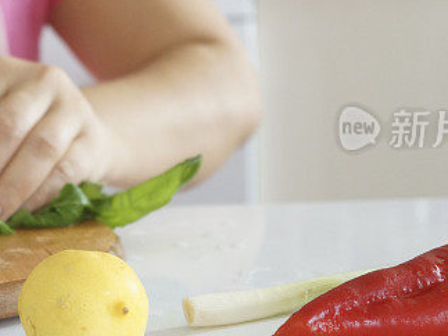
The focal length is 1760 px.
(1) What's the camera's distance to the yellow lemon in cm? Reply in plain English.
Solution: Approximately 77.7 centimetres.
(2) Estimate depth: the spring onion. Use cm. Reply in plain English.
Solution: That's 86.6 centimetres.
